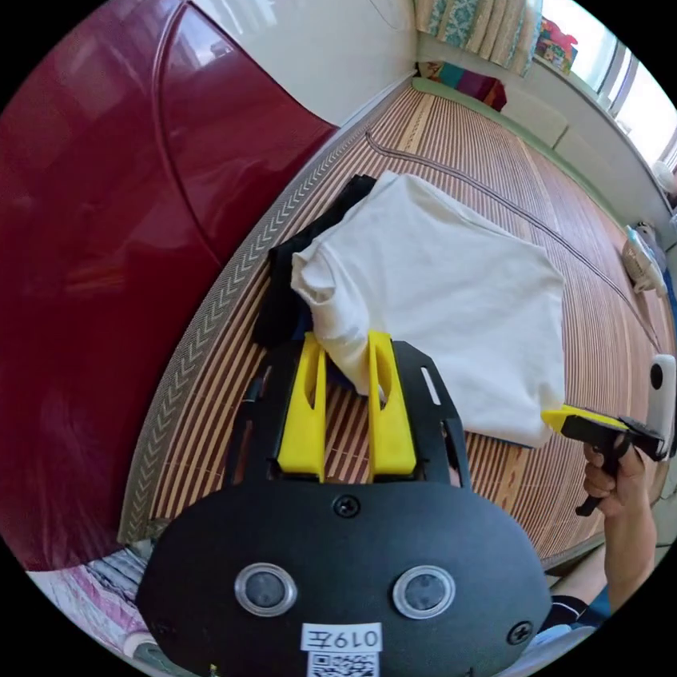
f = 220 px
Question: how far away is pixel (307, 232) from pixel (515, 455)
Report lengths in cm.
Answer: 42.1 cm.

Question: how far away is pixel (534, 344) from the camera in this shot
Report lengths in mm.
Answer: 211 mm.

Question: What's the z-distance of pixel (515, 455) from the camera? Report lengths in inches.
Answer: 9.3 in.

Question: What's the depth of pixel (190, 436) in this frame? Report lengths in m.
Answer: 0.181 m.

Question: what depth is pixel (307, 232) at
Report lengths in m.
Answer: 0.258 m.

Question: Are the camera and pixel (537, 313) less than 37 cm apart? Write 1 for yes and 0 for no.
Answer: 1

